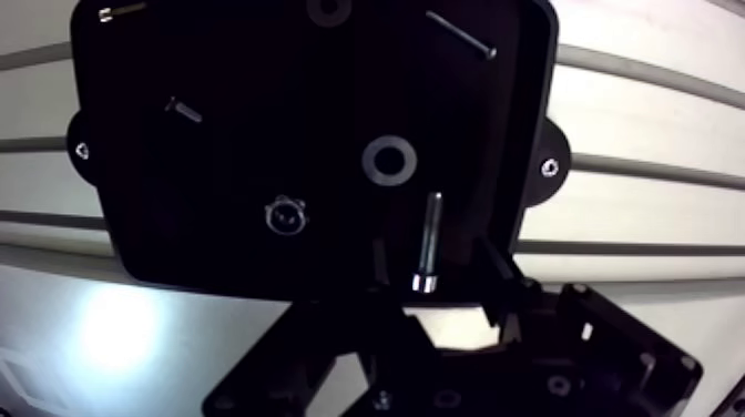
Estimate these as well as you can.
**Suppose the image were accidentally flipped top-to-bottom. On which side of centre would the small screw at pixel (549,166) then be, left or right?**
right

**To swap the places of the washer at pixel (386,142) and the small screw at pixel (549,166), which way in the image must the washer at pixel (386,142) move, left or right?**
right

